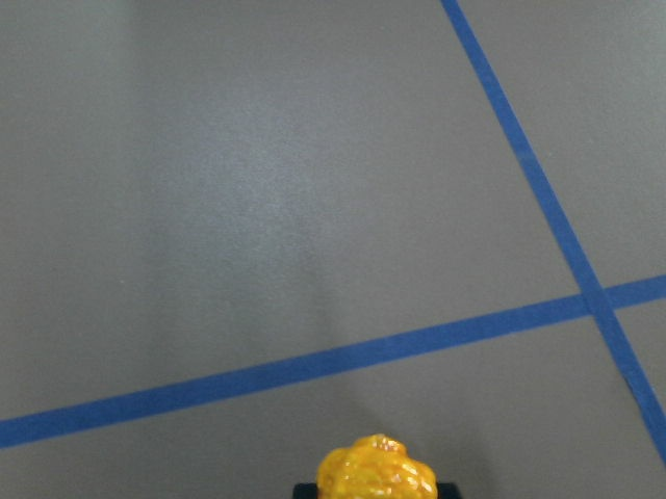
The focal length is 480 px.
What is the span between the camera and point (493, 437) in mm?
190

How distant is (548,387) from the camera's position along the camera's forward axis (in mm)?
200

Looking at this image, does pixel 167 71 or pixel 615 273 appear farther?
pixel 167 71

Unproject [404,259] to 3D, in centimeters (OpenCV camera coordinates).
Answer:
(3.3, 0.5, 22.2)

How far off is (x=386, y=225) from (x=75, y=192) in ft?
0.493

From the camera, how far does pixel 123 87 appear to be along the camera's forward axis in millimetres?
259

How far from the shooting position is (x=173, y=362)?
0.198m

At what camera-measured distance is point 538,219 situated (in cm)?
23.4

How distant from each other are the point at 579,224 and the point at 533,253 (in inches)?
1.19

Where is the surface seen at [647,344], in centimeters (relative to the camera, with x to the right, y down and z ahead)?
(13.8, 4.2, 20.9)

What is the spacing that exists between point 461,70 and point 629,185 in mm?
109

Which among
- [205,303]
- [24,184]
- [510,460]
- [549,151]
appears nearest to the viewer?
[510,460]

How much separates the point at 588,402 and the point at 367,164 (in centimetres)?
14.5

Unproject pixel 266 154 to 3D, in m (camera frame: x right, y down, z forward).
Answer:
(-0.034, -0.048, 0.244)

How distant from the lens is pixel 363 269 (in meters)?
0.219

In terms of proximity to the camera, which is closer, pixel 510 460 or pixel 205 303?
pixel 510 460

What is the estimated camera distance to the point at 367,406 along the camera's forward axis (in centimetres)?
19.4

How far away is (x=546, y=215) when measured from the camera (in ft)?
0.770

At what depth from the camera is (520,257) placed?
0.225 metres

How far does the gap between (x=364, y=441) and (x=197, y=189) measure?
0.141 metres

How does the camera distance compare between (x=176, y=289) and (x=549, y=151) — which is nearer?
(x=176, y=289)

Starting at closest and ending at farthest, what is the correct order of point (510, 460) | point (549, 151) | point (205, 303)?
point (510, 460), point (205, 303), point (549, 151)

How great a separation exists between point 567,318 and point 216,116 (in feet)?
0.648
